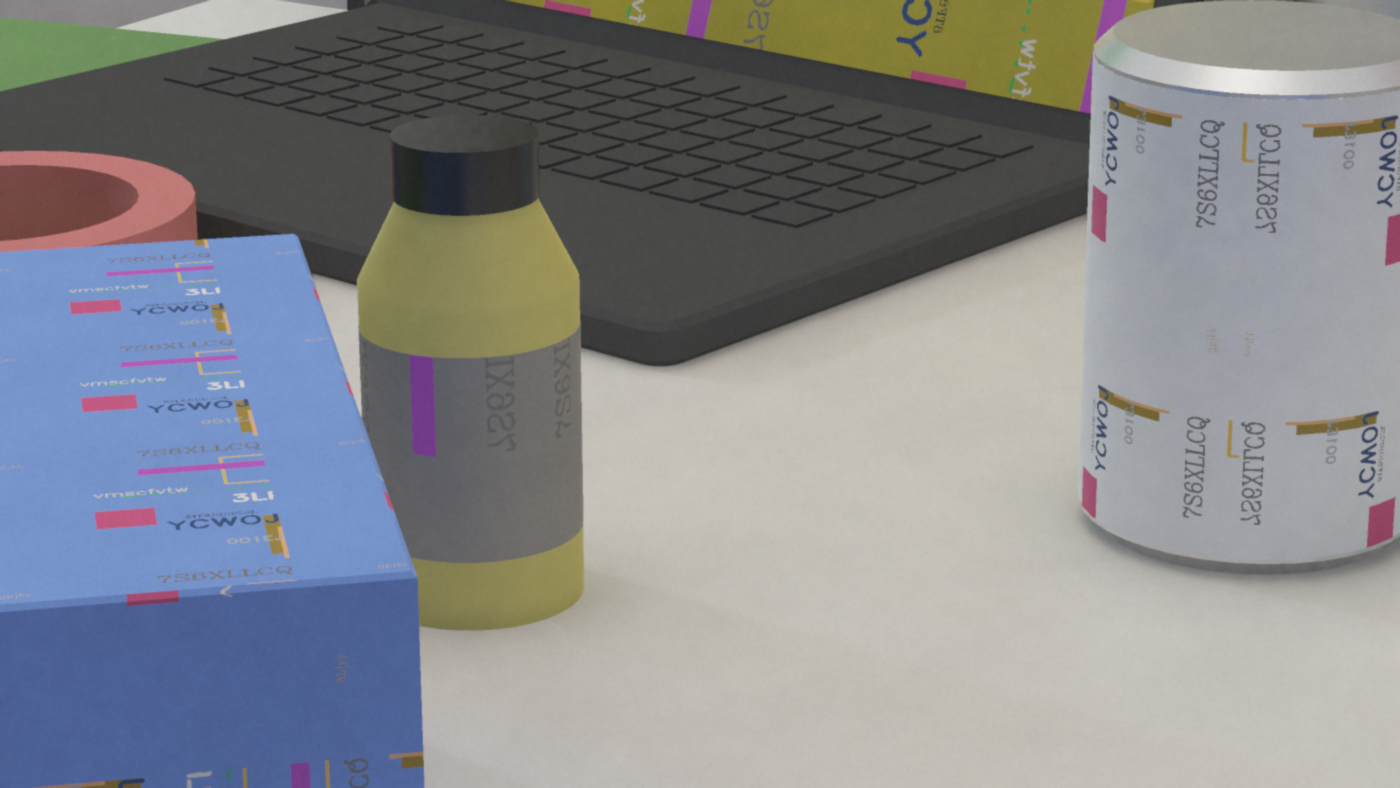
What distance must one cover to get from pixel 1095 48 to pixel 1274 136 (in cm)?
5.2

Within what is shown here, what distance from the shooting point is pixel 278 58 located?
1119 millimetres

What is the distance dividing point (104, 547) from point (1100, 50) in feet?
1.002

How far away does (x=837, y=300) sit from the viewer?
902mm

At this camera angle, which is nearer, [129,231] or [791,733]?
[791,733]

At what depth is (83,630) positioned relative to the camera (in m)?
0.468

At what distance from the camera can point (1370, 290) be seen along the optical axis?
70.6cm

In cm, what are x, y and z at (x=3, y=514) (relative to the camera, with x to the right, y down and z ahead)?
(-10.2, 1.8, 49.8)

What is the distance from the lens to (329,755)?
0.482 m

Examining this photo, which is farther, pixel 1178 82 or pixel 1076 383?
pixel 1076 383

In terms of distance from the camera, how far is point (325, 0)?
10.301 ft

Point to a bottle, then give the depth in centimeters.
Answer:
(476, 375), 68.1 centimeters

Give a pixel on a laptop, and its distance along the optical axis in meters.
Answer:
[645, 139], 1.023 meters

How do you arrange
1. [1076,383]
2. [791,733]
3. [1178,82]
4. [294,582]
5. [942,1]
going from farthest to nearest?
[942,1] → [1076,383] → [1178,82] → [791,733] → [294,582]

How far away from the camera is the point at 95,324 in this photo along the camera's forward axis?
1.913 ft

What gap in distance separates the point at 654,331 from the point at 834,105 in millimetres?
227

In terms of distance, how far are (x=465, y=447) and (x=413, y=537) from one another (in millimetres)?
24

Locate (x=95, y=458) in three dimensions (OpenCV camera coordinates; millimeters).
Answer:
(-92, 10, 520)

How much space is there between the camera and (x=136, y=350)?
570 mm
